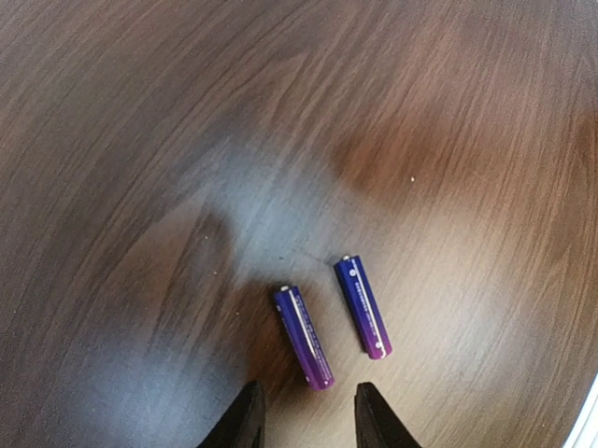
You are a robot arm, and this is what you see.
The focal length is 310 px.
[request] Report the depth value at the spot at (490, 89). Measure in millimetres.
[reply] Looks like 151 mm.
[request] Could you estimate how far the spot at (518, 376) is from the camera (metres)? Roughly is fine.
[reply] 0.13 m, roughly.
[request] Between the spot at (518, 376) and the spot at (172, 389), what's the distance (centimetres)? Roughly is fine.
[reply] Looks like 17 cm.
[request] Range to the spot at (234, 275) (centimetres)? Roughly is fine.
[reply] I'd estimate 12 cm.
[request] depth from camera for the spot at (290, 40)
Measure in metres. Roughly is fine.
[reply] Its depth is about 0.14 m.
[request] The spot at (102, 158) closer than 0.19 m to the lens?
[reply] yes
